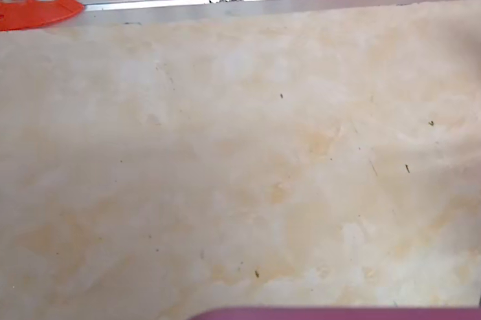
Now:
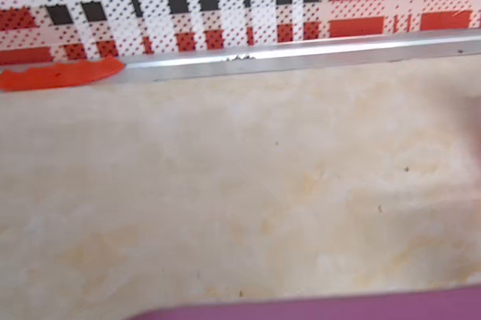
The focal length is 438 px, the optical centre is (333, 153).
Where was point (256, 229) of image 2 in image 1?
[267, 196]
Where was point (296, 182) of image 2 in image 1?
[308, 140]
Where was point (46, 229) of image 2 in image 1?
[0, 206]
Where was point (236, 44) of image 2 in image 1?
out of view
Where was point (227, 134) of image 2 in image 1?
[221, 85]
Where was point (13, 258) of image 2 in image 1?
out of view
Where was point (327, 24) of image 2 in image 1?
out of view
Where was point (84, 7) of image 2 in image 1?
out of view
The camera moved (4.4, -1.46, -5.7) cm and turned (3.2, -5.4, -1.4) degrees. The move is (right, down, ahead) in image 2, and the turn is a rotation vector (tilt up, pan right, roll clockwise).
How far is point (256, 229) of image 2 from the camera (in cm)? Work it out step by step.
In image 1: (267, 196)
Lens distortion: small
Without the rotation = (267, 196) rotated by (-3.2, 5.4, 1.4) degrees = (307, 219)
Shift in x = 307 − 256 = 51 px
Pixels from centre = 307 − 333 = -26 px
Depth = (focal length × move right − pixels from centre × move ahead) ÷ shift = (438 × 4.4 − (-26) × (-5.7)) ÷ 51 = (1927.2 − 148.2) ÷ 51 = 1779 ÷ 51 = 34.9 cm
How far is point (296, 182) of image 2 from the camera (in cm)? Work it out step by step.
In image 1: (308, 140)
Lens distortion: small
Without the rotation = (308, 140) rotated by (-3.2, 5.4, 1.4) degrees = (349, 164)
Shift in x = 349 − 296 = 53 px
Pixels from centre = 349 − 333 = 16 px
Depth = (focal length × move right − pixels from centre × move ahead) ÷ shift = (438 × 4.4 − 16 × (-5.7)) ÷ 53 = (1927.2 − (-91.2)) ÷ 53 = 2018.4 ÷ 53 = 38.1 cm
